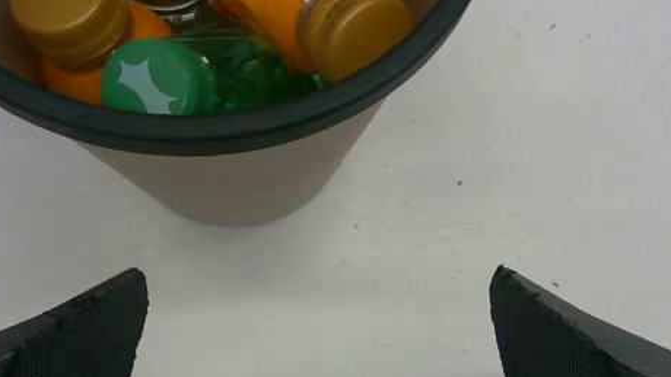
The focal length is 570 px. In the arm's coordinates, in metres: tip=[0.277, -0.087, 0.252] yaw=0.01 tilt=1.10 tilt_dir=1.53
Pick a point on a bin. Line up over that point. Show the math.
Bin: pixel (244, 168)
Going straight down, the gripper lands at: (286, 340)
Gap right in the picture ≈ -0.022 m
Gap up in the picture ≈ 0.051 m
Picture right, in the arm's axes = (cos(yaw), sin(yaw)) = (cos(0.01), sin(0.01)) = (1.000, 0.010)
Picture up, in the arm's axes = (-sin(yaw), cos(yaw)) = (-0.010, 1.000)
Move = gap right × picture right + gap up × picture up = -0.022 × (1.000, 0.010) + 0.051 × (-0.010, 1.000) = (-0.023, 0.051) m
Target = tip + move = (0.277, -0.087) + (-0.023, 0.051) = (0.254, -0.036) m
Length of the move = √((-0.023)² + 0.051²) = 0.056 m
Already lined up (within 0.02 m)? 0.056 ≥ 0.02, so no
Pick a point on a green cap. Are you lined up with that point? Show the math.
Green cap: pixel (153, 76)
Going straight down, the gripper lands at: (286, 340)
Gap right in the picture ≈ -0.046 m
Gap up in the picture ≈ 0.063 m
Picture right, in the arm's axes = (cos(yaw), sin(yaw)) = (cos(0.01), sin(0.01)) = (1.000, 0.010)
Picture up, in the arm's axes = (-sin(yaw), cos(yaw)) = (-0.010, 1.000)
Move = gap right × picture right + gap up × picture up = -0.046 × (1.000, 0.010) + 0.063 × (-0.010, 1.000) = (-0.047, 0.063) m
Target = tip + move = (0.277, -0.087) + (-0.047, 0.063) = (0.230, -0.024) m
Length of the move = √((-0.047)² + 0.063²) = 0.079 m
Lined up (within 0.02 m)? 0.079 ≥ 0.02, so no
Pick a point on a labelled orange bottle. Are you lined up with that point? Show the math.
Labelled orange bottle: pixel (73, 12)
Going straight down, the gripper lands at: (286, 340)
Gap right in the picture ≈ -0.089 m
Gap up in the picture ≈ 0.113 m
Picture right, in the arm's axes = (cos(yaw), sin(yaw)) = (cos(0.01), sin(0.01)) = (1.000, 0.010)
Picture up, in the arm's axes = (-sin(yaw), cos(yaw)) = (-0.010, 1.000)
Move = gap right × picture right + gap up × picture up = -0.089 × (1.000, 0.010) + 0.113 × (-0.010, 1.000) = (-0.090, 0.112) m
Target = tip + move = (0.277, -0.087) + (-0.090, 0.112) = (0.187, 0.025) m
Length of the move = √((-0.090)² + 0.112²) = 0.144 m
Lined up (within 0.02 m)? 0.144 ≥ 0.02, so no
